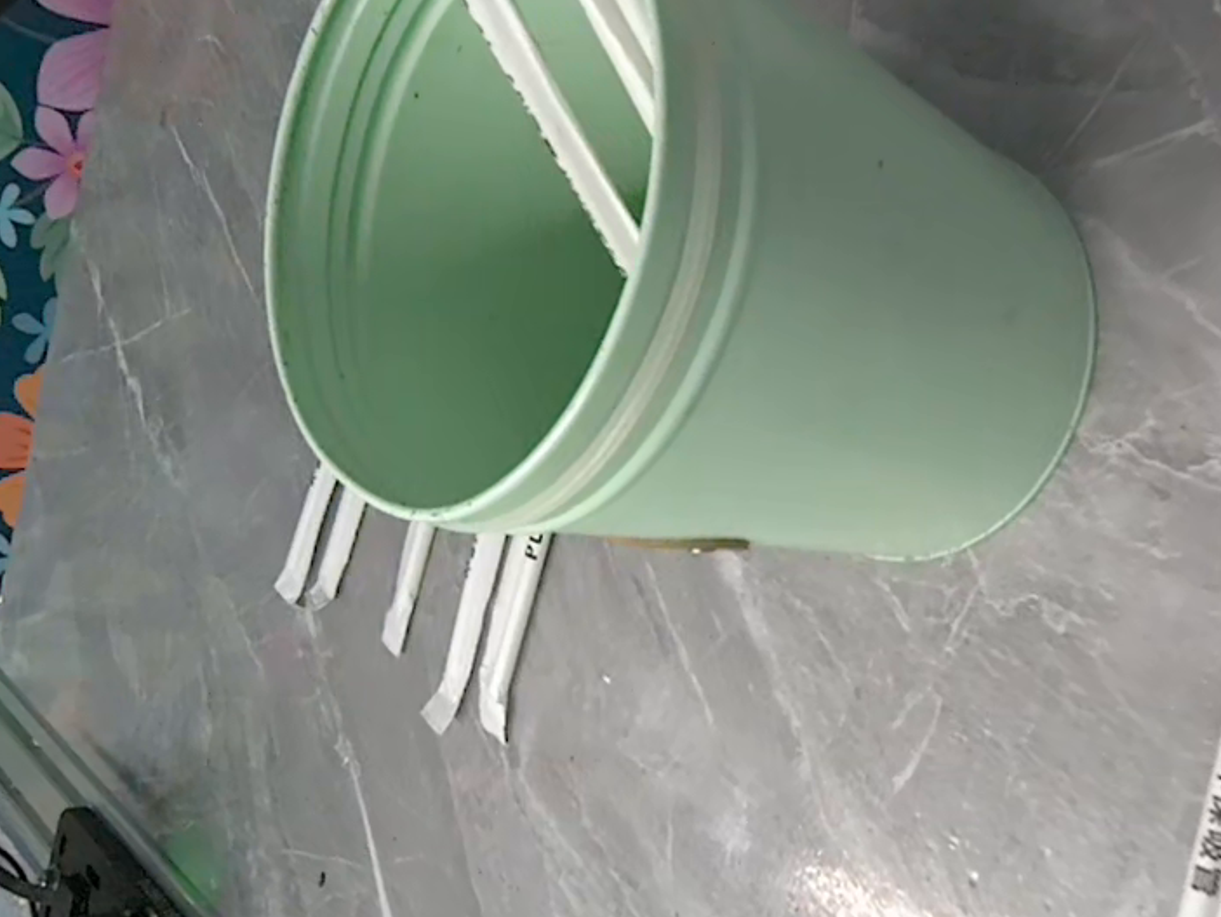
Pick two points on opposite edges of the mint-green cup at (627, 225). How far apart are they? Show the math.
Physical size ≈ 18.1 cm
Edges: (279, 143), (1094, 335)
Apparent size = √((1094 - 279)² + (335 - 143)²) = 837 px
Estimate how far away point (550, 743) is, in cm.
39.2
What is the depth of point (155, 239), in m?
0.577
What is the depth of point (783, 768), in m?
0.336
